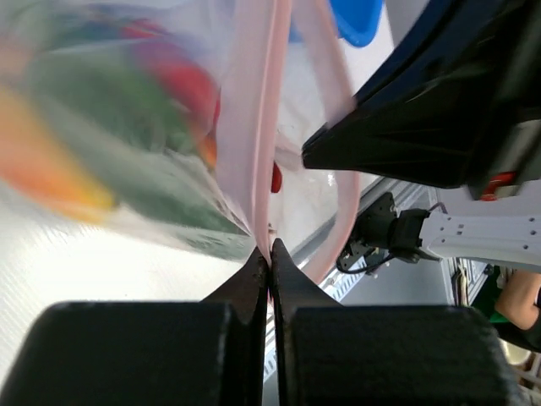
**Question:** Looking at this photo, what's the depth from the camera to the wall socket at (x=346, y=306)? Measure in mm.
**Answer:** Not in this picture.

